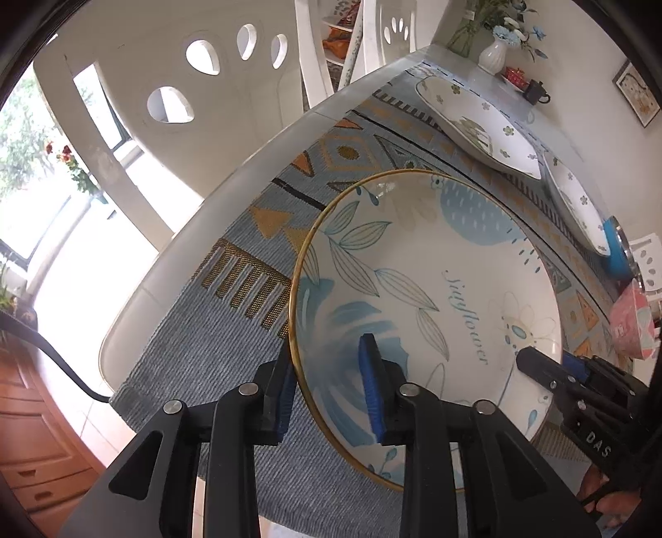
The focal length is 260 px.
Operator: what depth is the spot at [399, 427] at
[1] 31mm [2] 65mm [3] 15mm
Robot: 2
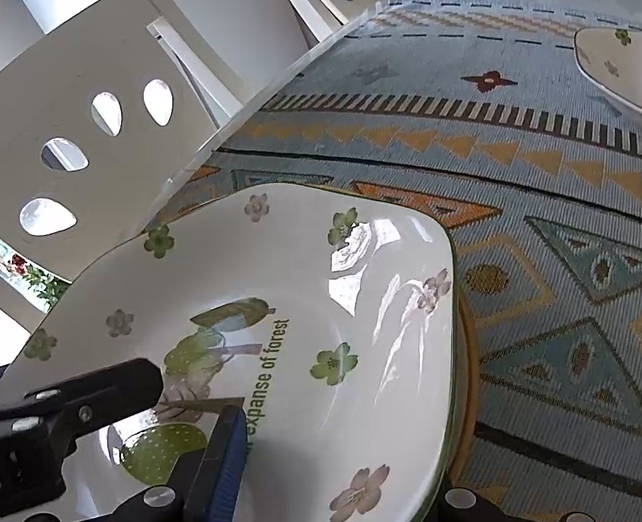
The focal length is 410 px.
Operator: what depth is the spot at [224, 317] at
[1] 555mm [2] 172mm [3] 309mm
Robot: 2
